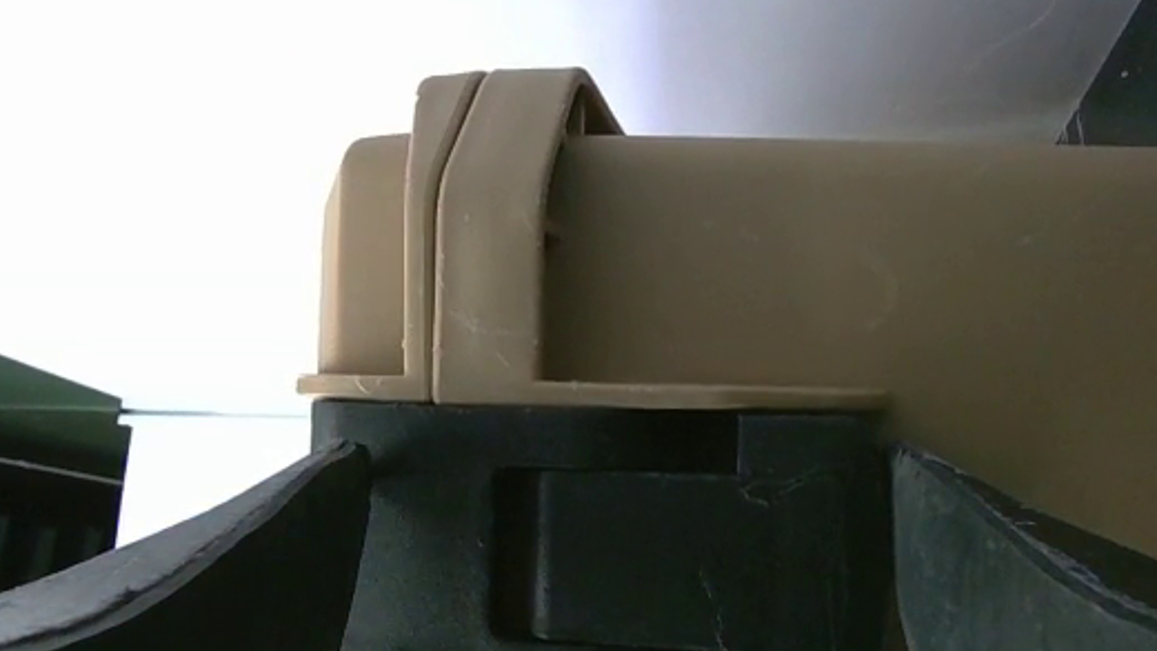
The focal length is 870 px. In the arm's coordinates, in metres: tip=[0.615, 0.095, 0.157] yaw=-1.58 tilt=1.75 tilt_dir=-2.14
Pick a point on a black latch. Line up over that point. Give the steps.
Black latch: at (647, 576)
Where the gripper would land: (656, 467)
Offset right in the image ≈ -0.010 m
Offset up in the image ≈ 0.014 m (as if seen from straight overhead; perspective puts the point's pixel below the landing spot)
Image right, in the arm's axes = (cos(yaw), sin(yaw)) = (cos(-1.58), sin(-1.58)) = (-0.009, -1.000)
Image up, in the arm's axes = (-sin(yaw), cos(yaw)) = (1.000, -0.009)
Move = offset right × image right + offset up × image up = -0.010 × (-0.009, -1.000) + 0.014 × (1.000, -0.009) = (0.014, 0.010) m
Goal = tip + move = (0.615, 0.095) + (0.014, 0.010) = (0.629, 0.105) m
Length of the move = √(0.014² + 0.010²) = 0.017 m
Lined up already (within 0.02 m)? 0.017 < 0.02, so yes
